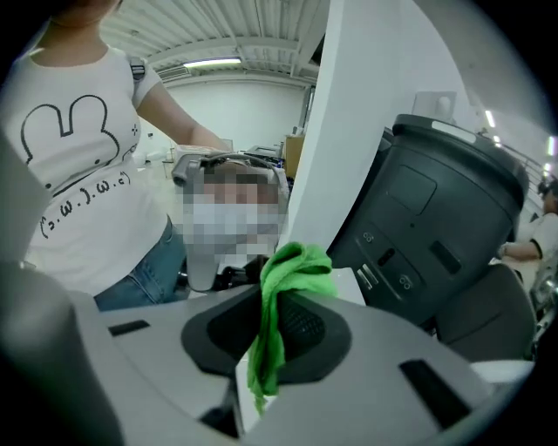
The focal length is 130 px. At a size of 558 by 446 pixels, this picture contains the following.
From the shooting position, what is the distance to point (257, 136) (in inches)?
99.05

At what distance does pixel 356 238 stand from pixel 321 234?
0.170 metres

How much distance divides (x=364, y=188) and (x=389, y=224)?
21.1cm

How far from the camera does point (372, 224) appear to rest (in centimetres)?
46.7

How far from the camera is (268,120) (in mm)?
2346

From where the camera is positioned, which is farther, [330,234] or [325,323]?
[330,234]

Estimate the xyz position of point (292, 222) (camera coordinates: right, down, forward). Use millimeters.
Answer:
(93, 1, 603)

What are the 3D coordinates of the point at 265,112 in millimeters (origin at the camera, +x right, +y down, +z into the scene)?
(-140, -2252, 2241)

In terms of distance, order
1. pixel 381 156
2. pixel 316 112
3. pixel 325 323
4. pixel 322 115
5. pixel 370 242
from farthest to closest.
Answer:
1. pixel 381 156
2. pixel 370 242
3. pixel 316 112
4. pixel 322 115
5. pixel 325 323

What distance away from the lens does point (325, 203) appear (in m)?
0.525

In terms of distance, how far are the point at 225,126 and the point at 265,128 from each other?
852 mm

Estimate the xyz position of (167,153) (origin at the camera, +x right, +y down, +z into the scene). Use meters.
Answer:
(-2.413, -1.589, 2.362)

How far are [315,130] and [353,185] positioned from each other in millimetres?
260

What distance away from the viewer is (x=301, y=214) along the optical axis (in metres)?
0.561

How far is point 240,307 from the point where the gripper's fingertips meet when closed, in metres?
0.036

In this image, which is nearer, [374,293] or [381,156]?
[374,293]

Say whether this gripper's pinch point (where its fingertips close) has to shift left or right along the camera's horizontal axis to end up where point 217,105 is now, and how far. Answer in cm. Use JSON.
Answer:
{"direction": "left", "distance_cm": 111.3}

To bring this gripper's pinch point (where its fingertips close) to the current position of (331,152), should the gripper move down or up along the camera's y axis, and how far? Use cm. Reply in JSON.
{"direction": "up", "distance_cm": 29.6}

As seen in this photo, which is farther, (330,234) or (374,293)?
(330,234)

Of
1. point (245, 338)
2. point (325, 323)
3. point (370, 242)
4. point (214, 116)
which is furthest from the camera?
point (214, 116)

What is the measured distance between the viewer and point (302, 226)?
60.2 centimetres

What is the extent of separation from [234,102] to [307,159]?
285.1cm

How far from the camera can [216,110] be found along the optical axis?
210.2 centimetres

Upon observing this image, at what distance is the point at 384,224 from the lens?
41.3 centimetres

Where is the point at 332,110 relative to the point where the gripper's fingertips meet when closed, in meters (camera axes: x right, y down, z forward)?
(0.196, -0.405, 0.210)

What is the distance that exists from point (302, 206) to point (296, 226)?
0.352ft

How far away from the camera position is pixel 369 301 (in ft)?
1.439
